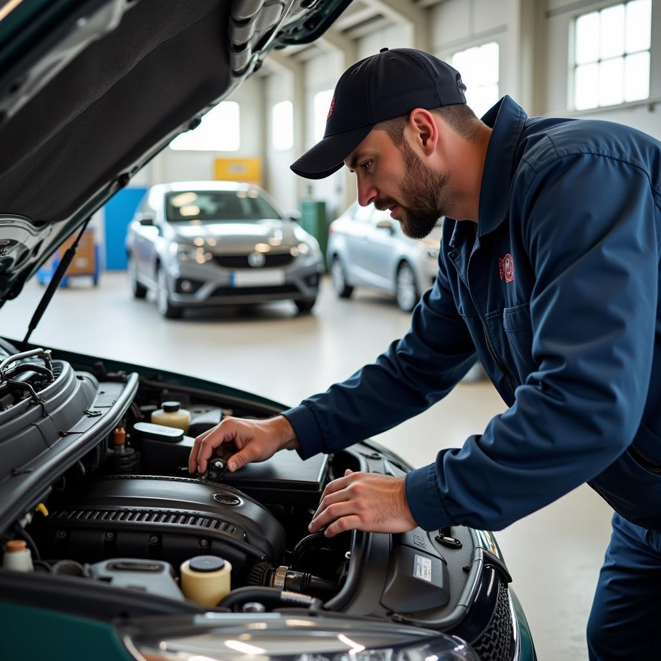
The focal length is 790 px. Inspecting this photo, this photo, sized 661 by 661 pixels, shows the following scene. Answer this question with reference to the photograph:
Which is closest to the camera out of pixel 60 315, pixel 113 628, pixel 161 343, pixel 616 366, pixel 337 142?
pixel 113 628

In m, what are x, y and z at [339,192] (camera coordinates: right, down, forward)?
(0.13, -1.98, 11.30)

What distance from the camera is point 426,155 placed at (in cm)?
127

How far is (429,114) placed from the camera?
1242 millimetres

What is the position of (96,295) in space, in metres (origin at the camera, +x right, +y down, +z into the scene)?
(-2.66, -0.39, 8.92)

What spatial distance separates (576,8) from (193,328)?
475 centimetres

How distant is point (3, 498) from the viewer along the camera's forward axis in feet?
3.46

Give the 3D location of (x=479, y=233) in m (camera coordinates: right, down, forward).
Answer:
(0.25, -0.16, 1.33)

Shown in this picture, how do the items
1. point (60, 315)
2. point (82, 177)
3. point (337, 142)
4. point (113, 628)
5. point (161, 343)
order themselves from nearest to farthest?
point (113, 628) < point (337, 142) < point (82, 177) < point (161, 343) < point (60, 315)

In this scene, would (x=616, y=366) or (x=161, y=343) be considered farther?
(x=161, y=343)

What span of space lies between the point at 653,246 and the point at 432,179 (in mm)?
372

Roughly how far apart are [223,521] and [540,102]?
7.66 metres

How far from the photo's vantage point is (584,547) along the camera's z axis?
268cm

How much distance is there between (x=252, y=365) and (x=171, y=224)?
7.73ft

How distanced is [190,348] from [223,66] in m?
4.45

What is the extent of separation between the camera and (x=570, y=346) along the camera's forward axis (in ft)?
3.46

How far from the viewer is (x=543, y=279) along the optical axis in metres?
1.13

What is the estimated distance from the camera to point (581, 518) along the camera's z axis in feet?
9.60

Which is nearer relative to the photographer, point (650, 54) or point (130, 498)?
point (130, 498)

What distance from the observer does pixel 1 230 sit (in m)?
1.55

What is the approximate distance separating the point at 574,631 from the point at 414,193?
4.76 ft

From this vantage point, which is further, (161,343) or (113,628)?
(161,343)

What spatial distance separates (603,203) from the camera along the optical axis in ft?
3.59
